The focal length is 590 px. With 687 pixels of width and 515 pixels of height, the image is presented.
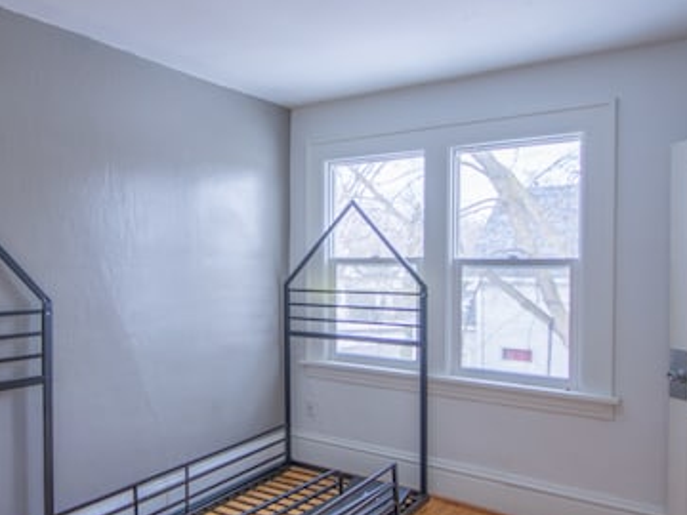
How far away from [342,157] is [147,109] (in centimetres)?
139

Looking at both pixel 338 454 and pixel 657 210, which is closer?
pixel 657 210

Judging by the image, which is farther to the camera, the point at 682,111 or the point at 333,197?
the point at 333,197

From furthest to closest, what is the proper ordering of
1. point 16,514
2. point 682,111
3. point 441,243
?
point 441,243
point 682,111
point 16,514

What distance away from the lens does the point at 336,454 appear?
389 centimetres

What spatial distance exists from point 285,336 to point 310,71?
5.61 ft

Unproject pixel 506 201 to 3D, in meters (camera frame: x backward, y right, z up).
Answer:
(-3.45, 0.89, 0.31)

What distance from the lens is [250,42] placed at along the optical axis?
2.85 metres

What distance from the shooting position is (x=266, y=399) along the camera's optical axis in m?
3.86

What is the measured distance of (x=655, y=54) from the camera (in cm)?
307

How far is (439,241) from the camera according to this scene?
3590mm

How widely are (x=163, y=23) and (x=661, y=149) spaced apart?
7.94 feet

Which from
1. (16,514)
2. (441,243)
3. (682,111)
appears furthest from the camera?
(441,243)

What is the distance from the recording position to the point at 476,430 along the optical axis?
11.3 feet

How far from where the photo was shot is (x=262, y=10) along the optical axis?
8.18ft

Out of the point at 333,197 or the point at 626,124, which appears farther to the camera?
the point at 333,197

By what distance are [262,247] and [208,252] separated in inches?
20.5

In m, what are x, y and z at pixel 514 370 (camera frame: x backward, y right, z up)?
(-3.40, 0.93, -0.64)

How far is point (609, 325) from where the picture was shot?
3138 mm

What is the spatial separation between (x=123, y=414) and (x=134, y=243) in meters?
0.87

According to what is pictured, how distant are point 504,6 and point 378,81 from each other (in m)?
1.10

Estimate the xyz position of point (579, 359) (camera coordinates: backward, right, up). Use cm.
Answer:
(-322, 120, -54)

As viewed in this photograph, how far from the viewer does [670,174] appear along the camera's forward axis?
9.80ft
